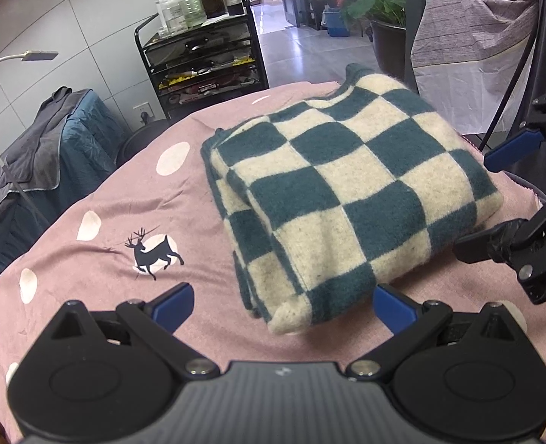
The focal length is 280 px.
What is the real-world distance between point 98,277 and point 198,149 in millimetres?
243

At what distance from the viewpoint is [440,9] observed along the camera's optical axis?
0.896 meters

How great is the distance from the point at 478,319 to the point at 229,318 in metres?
0.222

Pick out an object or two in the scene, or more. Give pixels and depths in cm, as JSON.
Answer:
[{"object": "pink spotted sheet", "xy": [101, 246], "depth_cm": 36.1}, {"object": "black trolley", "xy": [200, 61], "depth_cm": 72.0}, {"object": "green-and-cream checked knit garment", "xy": [340, 197], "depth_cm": 18.5}, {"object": "covered rack", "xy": [480, 27], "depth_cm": 73.4}]

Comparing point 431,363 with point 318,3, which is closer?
point 431,363

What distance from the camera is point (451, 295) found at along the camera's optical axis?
7.31 inches

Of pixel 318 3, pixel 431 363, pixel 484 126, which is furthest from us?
pixel 318 3

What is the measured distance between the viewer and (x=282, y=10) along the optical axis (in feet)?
12.134

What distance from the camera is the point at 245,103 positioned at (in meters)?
0.430

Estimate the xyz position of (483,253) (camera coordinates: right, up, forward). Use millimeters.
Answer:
(117, -18, 123)

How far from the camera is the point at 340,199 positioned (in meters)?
0.185

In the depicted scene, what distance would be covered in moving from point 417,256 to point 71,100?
1.220m

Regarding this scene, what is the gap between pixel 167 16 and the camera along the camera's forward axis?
0.618 m

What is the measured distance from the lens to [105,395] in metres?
0.044

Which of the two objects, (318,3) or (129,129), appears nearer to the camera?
(129,129)

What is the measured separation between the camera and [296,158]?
8.59 inches

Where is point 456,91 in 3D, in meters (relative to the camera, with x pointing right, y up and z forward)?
(1.018, 0.722, 1.189)

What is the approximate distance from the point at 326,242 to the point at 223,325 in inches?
5.64
